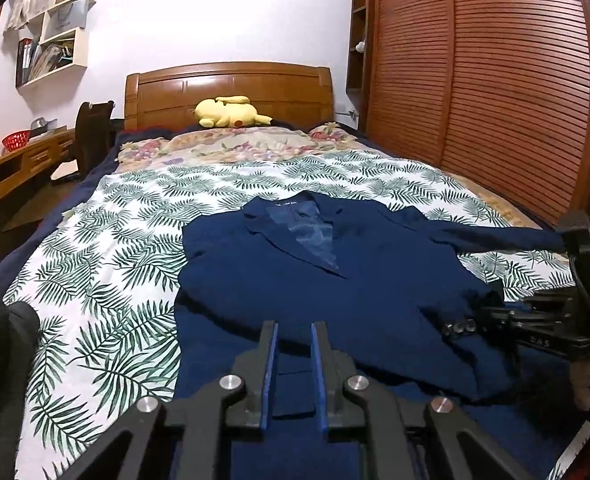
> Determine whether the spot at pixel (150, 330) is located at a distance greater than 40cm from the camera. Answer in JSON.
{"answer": false}
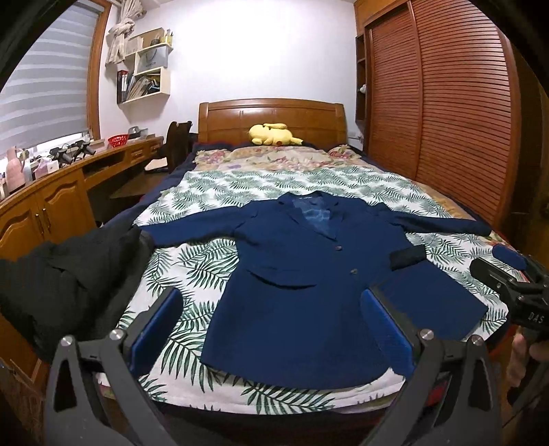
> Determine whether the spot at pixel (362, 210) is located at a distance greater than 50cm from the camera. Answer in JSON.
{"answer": true}
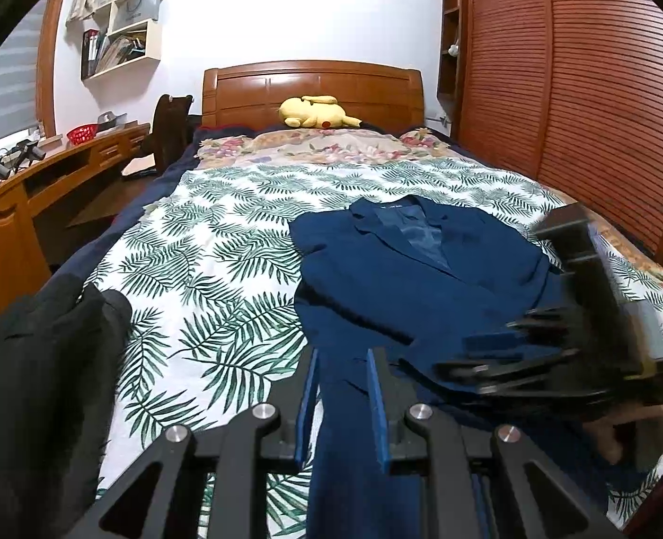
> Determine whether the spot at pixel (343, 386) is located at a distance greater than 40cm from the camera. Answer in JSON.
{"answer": false}
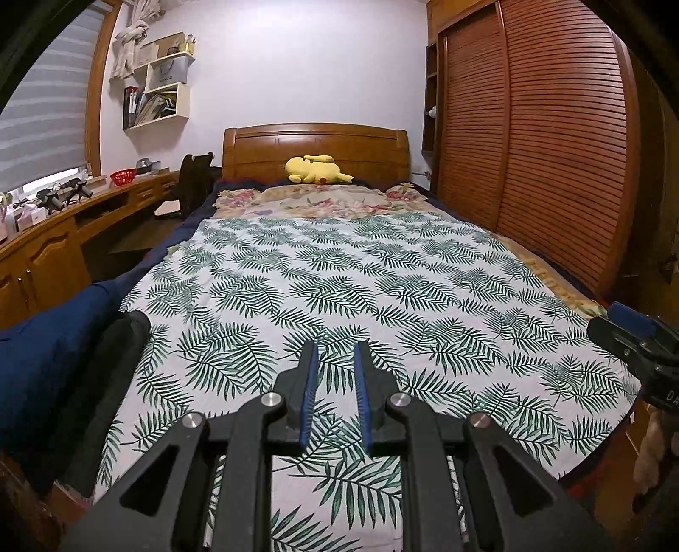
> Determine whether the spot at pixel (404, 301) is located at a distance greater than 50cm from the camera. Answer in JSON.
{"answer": true}
